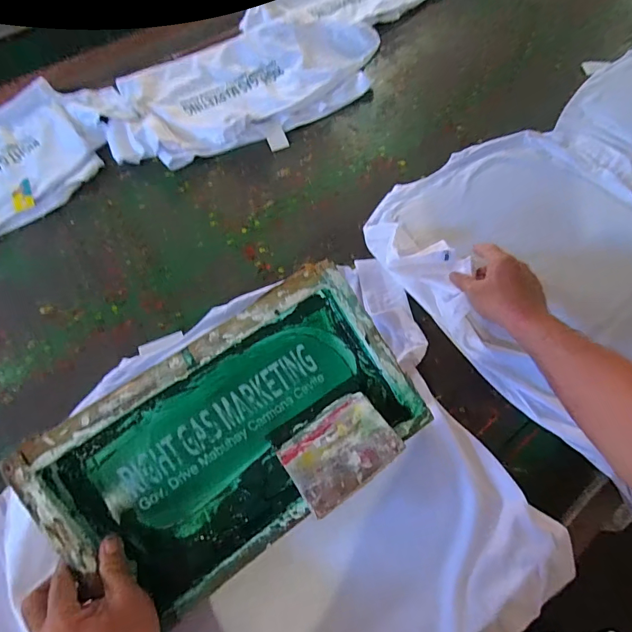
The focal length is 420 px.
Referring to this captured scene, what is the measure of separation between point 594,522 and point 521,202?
505mm

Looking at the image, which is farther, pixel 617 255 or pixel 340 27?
pixel 340 27

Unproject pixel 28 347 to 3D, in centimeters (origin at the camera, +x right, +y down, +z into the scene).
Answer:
(-44.4, 4.9, 64.7)

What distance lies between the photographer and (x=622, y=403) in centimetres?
38.9

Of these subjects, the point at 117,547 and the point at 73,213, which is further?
the point at 73,213

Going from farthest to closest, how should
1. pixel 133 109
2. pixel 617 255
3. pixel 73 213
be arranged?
pixel 133 109
pixel 73 213
pixel 617 255

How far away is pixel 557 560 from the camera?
1.498 feet

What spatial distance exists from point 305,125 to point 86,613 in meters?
0.868

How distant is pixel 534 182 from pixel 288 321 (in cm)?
53.2

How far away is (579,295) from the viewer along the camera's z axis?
0.619 metres

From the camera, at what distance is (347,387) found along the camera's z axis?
1.736 feet

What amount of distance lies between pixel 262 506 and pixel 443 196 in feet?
1.929

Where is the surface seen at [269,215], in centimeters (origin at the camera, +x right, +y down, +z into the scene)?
(-8.5, -18.4, 76.3)

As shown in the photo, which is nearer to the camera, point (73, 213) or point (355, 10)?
point (73, 213)

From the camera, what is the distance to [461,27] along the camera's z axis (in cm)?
102.8

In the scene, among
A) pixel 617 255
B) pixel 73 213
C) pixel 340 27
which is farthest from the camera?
pixel 340 27

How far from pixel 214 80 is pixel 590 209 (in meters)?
0.826

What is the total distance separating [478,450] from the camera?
1.721ft

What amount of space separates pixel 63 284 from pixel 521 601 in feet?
2.567

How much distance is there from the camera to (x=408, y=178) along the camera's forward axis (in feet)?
2.655

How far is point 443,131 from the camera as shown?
857mm

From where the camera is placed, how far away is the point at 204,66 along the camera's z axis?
98.3 cm

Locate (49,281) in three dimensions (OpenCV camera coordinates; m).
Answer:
(-0.447, -0.057, 0.703)
